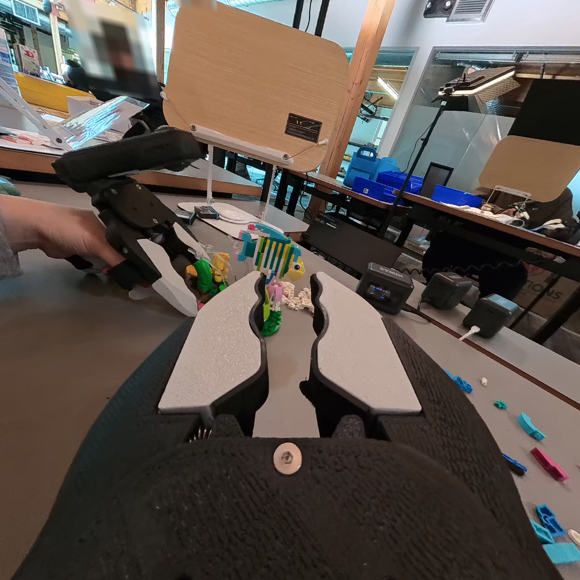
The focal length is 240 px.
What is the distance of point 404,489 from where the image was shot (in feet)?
0.149

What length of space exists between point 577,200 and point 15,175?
409.2cm

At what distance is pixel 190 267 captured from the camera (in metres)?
0.288

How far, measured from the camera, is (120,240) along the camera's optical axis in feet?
0.693

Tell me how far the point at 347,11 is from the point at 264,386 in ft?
16.932

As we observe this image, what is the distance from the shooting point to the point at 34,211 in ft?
0.696

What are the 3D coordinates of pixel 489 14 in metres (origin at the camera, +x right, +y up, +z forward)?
(2.140, 2.954, 2.610)

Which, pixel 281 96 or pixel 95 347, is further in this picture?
pixel 281 96

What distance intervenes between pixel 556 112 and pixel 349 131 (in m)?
1.995

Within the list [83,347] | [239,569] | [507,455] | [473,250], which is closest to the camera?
[239,569]

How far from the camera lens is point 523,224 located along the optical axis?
1407 mm

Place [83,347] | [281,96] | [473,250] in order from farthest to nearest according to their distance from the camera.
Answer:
1. [473,250]
2. [281,96]
3. [83,347]

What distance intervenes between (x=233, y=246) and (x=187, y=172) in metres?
0.400

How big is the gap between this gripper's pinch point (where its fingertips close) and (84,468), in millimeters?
112

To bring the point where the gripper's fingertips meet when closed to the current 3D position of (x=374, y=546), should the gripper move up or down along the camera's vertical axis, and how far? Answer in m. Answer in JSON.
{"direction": "down", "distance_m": 0.049}

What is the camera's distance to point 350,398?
0.065 metres

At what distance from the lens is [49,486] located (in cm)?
12.8

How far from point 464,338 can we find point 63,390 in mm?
491

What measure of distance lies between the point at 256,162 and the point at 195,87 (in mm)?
2157

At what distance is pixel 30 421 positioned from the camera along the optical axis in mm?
149

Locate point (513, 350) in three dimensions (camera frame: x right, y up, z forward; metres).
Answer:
(0.370, -0.101, 0.404)

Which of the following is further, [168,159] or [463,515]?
[168,159]

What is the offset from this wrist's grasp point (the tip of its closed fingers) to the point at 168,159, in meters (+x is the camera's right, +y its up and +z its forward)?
(-0.104, 0.104, 0.065)

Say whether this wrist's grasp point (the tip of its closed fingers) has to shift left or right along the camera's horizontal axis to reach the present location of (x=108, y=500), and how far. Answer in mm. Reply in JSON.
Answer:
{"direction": "left", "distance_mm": 33}

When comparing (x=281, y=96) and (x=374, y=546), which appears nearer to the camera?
(x=374, y=546)

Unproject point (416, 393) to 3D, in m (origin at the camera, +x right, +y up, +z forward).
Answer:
(0.035, -0.028, 0.067)

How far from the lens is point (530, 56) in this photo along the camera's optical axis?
2549 mm
